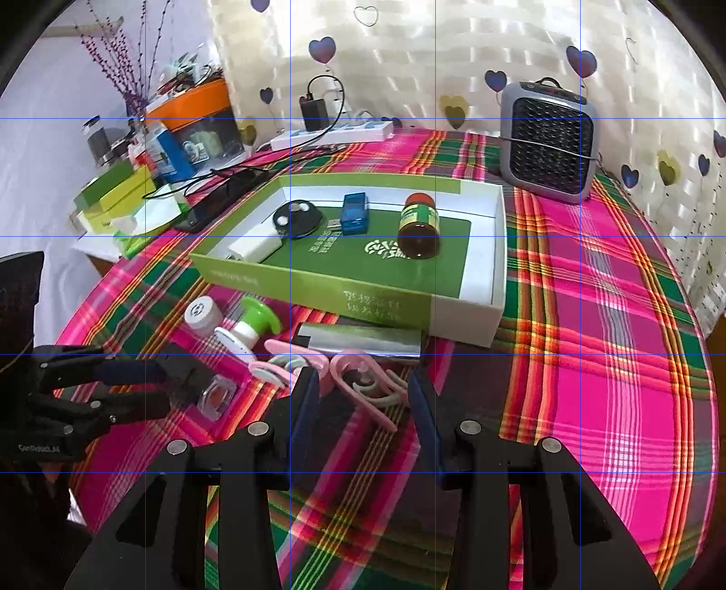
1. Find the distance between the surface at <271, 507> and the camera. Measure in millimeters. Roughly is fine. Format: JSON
{"answer_mm": 106}
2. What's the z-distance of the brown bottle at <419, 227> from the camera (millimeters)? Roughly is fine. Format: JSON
{"answer_mm": 185}
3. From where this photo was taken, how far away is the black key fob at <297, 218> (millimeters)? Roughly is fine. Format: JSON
{"answer_mm": 247}
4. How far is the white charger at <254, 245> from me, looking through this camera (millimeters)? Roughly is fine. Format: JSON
{"answer_mm": 220}
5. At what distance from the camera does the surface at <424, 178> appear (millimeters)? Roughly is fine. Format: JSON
{"answer_mm": 232}
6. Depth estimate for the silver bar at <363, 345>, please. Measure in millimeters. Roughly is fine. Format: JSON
{"answer_mm": 155}
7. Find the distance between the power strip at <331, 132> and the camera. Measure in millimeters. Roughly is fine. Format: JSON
{"answer_mm": 457}
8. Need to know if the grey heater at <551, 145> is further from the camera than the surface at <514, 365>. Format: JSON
{"answer": true}
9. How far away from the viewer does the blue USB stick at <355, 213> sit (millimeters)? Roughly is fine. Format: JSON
{"answer_mm": 236}
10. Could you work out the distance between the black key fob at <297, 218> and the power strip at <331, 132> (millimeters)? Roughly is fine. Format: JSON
{"answer_mm": 324}
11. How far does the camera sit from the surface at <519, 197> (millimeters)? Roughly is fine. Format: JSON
{"answer_mm": 254}
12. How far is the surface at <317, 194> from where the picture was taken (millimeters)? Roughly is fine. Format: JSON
{"answer_mm": 290}
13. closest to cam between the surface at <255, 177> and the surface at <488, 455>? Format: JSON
{"answer": "surface at <488, 455>"}
